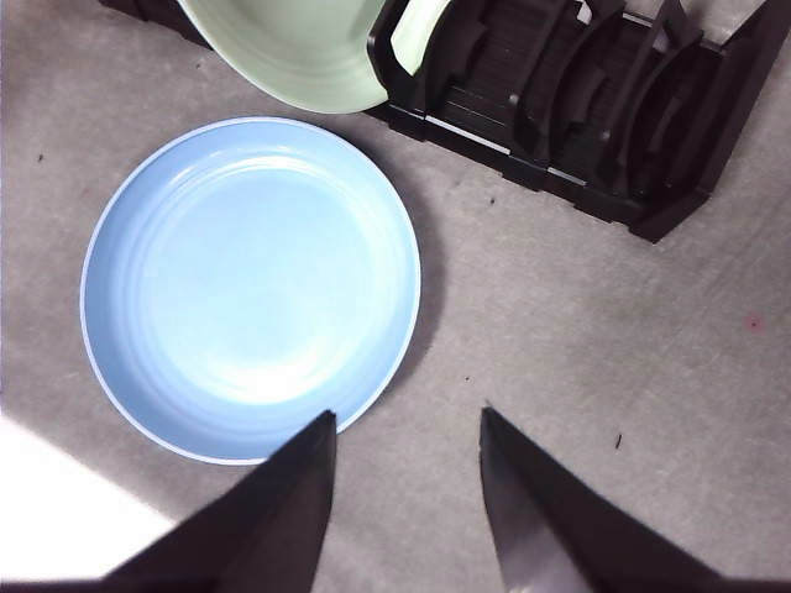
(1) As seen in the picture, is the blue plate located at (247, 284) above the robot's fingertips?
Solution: yes
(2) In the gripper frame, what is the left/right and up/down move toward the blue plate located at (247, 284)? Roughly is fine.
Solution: left 10cm, then down 5cm
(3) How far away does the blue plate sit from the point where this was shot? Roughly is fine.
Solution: about 34cm
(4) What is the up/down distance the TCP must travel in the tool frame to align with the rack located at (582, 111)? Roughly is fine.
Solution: up 5cm
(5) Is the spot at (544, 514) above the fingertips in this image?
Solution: no
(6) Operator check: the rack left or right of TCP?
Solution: right
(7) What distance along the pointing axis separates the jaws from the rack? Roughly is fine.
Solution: about 24cm
